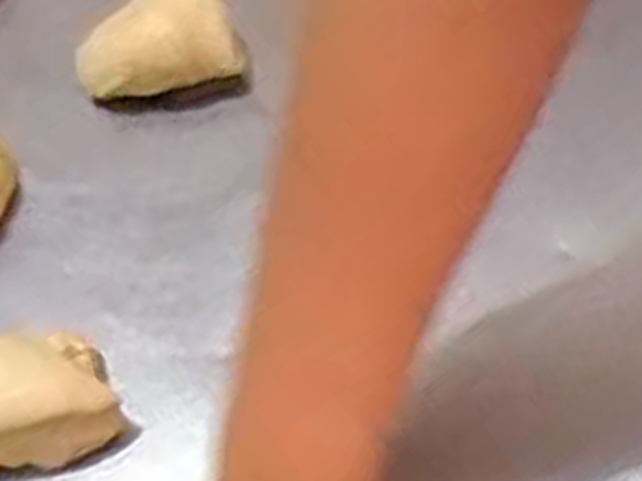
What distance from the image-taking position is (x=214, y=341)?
0.554m

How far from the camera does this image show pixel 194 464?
50.8 centimetres

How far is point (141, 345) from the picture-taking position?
0.557 metres

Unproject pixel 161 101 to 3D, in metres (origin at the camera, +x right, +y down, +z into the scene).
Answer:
(-0.068, -0.061, 0.624)

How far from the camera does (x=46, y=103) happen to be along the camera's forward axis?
636 mm

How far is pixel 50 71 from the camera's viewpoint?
25.44 inches

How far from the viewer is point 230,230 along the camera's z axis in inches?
23.14

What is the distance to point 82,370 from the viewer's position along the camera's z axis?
1.754 feet

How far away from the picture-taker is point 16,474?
535 millimetres

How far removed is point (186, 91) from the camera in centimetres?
62.4

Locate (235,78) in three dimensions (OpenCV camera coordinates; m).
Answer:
(-0.036, -0.071, 0.625)
